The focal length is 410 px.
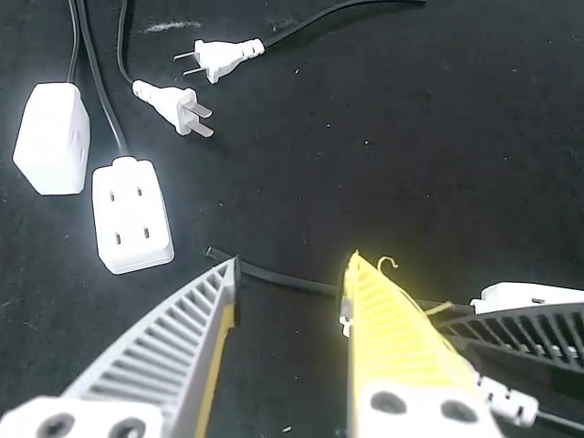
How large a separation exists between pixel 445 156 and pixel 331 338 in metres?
0.126

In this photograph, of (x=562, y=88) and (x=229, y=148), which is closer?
(x=229, y=148)

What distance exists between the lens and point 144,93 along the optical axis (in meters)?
0.226

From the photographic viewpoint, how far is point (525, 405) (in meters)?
0.106

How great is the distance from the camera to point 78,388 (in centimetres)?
7.5

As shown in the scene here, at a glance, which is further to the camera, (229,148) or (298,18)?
(298,18)

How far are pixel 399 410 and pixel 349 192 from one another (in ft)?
0.530

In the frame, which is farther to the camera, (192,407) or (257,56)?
(257,56)

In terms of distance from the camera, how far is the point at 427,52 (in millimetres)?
274

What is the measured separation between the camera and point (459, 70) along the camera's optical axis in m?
0.270

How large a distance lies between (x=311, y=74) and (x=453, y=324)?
18.2 centimetres

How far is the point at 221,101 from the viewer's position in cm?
23.9

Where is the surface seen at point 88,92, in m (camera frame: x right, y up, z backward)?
(-0.106, 0.066, -0.229)

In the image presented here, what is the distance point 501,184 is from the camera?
0.777 ft

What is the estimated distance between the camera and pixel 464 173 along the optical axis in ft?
0.779

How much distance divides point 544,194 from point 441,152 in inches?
2.44

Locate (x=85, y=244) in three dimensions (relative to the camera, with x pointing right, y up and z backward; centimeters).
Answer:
(-9.2, -1.5, -19.6)

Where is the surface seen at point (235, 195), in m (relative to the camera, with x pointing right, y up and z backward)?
(-0.024, 0.009, -0.216)

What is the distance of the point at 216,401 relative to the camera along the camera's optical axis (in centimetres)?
17.7

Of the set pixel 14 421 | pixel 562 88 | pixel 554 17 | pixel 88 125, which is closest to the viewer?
pixel 14 421

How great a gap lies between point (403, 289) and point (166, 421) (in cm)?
15.7

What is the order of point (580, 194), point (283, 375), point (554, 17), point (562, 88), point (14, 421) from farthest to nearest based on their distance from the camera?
point (554, 17) > point (562, 88) > point (580, 194) > point (283, 375) > point (14, 421)

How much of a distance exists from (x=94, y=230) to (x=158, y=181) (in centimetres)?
3.9
